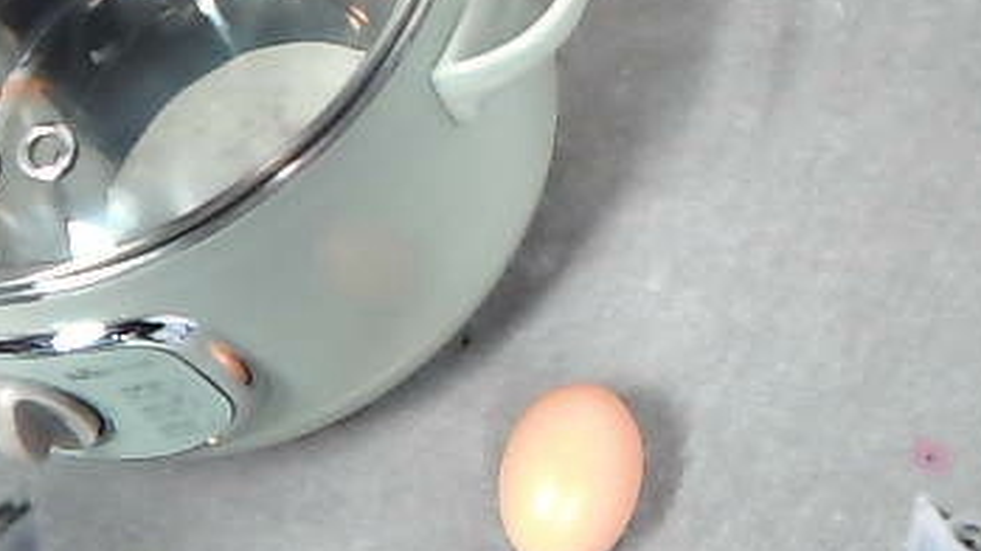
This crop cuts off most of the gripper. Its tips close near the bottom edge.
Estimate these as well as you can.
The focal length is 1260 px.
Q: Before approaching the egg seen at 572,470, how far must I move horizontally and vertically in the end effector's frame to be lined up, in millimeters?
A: Right 21 mm, down 112 mm.
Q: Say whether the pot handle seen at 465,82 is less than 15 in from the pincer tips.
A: Yep.
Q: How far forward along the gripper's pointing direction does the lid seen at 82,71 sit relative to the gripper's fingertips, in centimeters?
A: 35.4 cm.
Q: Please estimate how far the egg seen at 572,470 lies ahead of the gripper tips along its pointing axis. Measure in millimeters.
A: 213 mm.
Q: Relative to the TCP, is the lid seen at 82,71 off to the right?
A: Nope.
